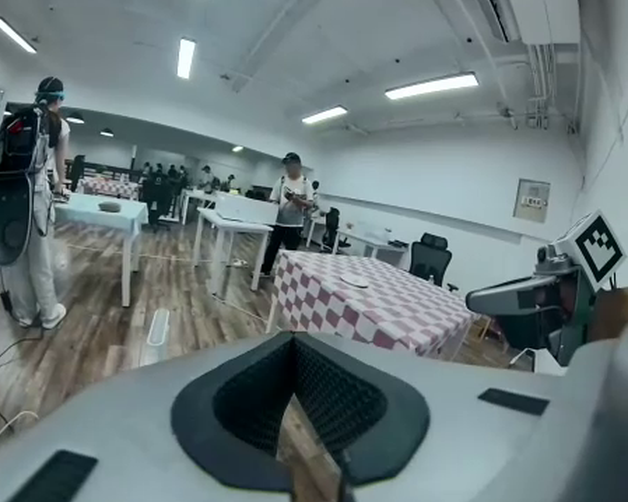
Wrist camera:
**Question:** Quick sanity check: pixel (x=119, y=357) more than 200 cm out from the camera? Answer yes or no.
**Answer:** No.

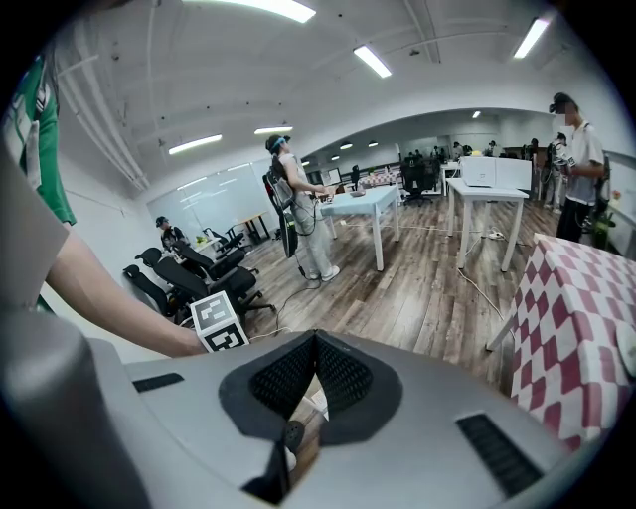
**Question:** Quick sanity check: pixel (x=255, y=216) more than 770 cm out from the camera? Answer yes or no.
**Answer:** No.

